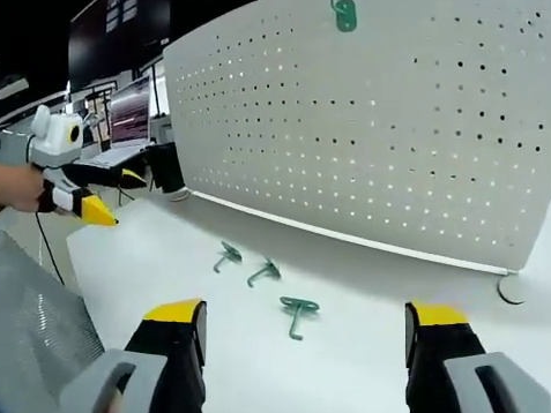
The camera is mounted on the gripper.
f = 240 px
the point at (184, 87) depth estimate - 44.9 cm.
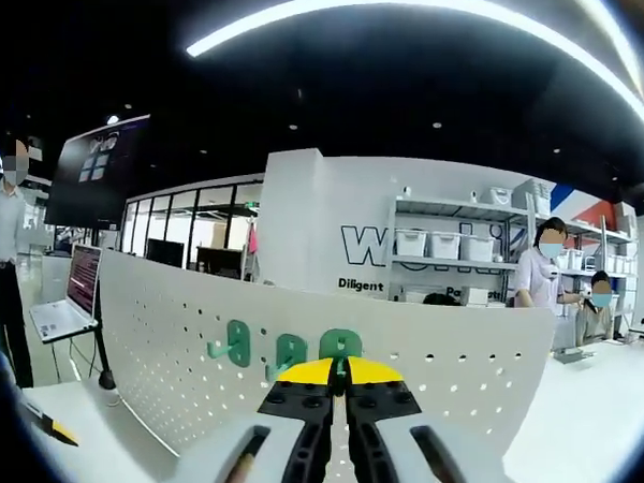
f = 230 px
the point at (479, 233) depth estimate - 219.9 cm.
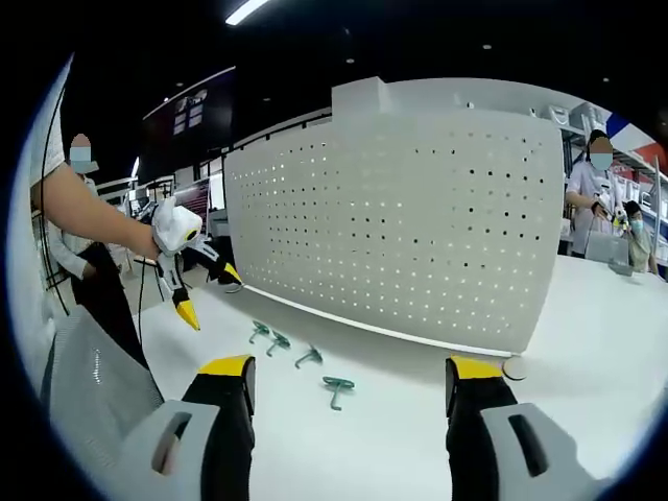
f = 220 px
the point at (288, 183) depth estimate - 40.2 cm.
